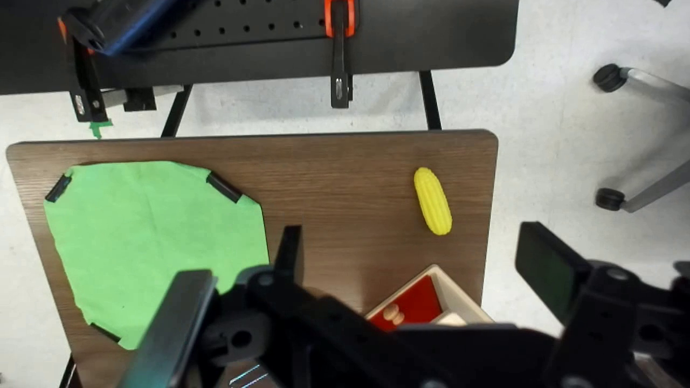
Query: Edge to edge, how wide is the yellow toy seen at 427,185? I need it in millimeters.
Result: 32 mm wide.
